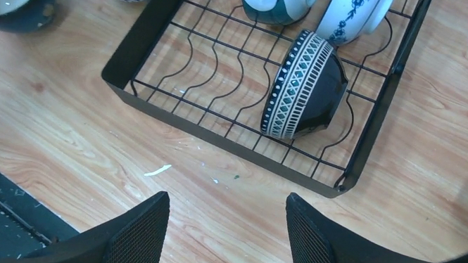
Query: How much more forward travel do the fingers need to be level with the black patterned bowl located at (308, 88)?
[a] 8 cm
[b] 14 cm
Result: b
Query: How far must I push the gripper forward so the fingertips line up with the dark bowl located at (18, 13)?
[a] 29 cm
[b] 56 cm
Result: a
Query: Is the black patterned bowl located at (308, 88) to the gripper's left or to its right?
[a] left
[b] right
Result: b
